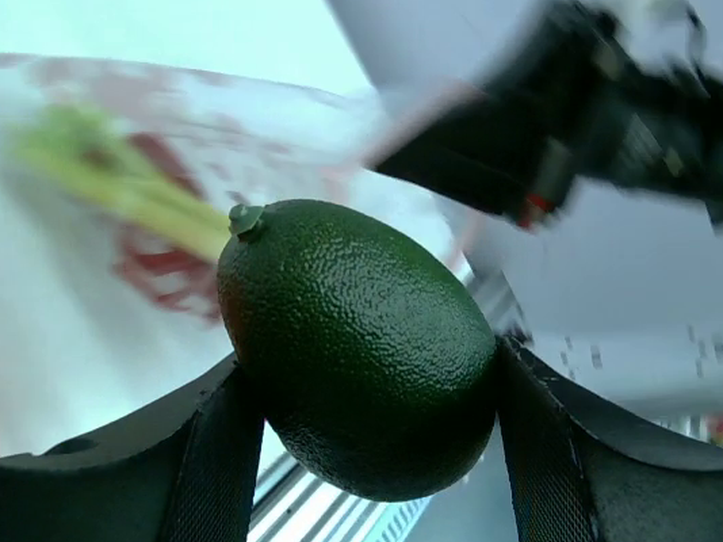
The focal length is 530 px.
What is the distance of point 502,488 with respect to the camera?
672 mm

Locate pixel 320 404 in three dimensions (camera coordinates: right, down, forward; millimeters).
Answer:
(-8, 27, 106)

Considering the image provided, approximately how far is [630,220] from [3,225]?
714 mm

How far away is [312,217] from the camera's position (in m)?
0.119

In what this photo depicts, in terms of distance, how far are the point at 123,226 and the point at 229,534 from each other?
15.16 inches

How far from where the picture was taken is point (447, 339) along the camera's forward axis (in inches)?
4.44

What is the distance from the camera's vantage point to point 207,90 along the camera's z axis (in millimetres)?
548

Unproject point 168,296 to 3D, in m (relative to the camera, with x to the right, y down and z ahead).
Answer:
(-0.159, 0.020, 0.442)

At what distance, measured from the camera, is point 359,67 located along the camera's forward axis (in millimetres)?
759

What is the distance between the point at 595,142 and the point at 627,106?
0.023 meters

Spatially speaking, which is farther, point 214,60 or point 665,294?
point 665,294

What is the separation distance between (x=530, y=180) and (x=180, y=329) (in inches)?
11.97

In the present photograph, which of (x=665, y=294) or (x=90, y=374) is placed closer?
(x=90, y=374)

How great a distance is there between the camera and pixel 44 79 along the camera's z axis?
1.423 feet

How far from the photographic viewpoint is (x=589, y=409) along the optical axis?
0.089 metres

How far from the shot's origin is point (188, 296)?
44.7 centimetres

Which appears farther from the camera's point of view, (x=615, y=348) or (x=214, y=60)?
(x=214, y=60)

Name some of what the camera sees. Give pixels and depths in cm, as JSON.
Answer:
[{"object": "dark-green oval fruit", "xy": [356, 346], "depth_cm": 10.5}]
